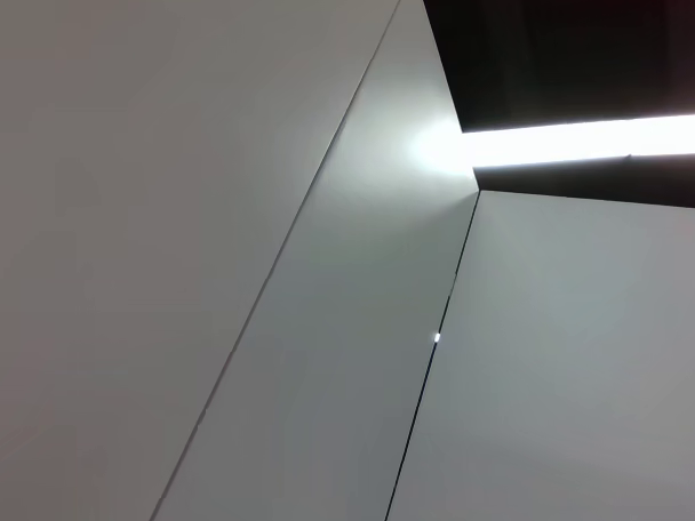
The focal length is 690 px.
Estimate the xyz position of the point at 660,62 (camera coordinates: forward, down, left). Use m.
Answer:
(2.278, -0.639, -1.005)

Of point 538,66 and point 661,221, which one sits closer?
point 661,221

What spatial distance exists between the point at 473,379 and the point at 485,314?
0.11m

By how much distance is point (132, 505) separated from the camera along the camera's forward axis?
47.2 centimetres

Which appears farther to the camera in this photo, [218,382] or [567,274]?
[567,274]

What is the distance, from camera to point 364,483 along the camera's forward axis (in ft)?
2.73

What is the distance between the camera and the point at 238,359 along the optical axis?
568mm

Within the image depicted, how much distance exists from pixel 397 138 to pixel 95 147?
1.545 ft

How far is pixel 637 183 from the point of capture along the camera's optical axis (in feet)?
9.32

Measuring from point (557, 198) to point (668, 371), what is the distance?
1.116 ft

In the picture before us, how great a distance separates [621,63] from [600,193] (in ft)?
2.51

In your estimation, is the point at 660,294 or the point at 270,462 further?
the point at 660,294

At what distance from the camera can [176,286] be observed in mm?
493

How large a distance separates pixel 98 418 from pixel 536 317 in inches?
27.69

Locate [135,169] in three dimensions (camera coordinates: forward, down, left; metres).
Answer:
(0.448, -0.058, 0.136)

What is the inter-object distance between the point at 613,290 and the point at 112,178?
29.65 inches

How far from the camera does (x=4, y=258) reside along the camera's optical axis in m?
0.37

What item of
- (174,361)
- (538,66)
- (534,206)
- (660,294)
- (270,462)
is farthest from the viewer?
(538,66)

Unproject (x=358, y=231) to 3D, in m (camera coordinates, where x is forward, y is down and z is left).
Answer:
(0.754, -0.032, -0.012)

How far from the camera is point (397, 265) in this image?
34.25 inches

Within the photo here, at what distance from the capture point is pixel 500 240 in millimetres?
1108

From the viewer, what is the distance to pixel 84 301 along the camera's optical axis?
42.0 cm

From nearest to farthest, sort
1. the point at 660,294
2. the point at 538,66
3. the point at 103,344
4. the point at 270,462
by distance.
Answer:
the point at 103,344, the point at 270,462, the point at 660,294, the point at 538,66
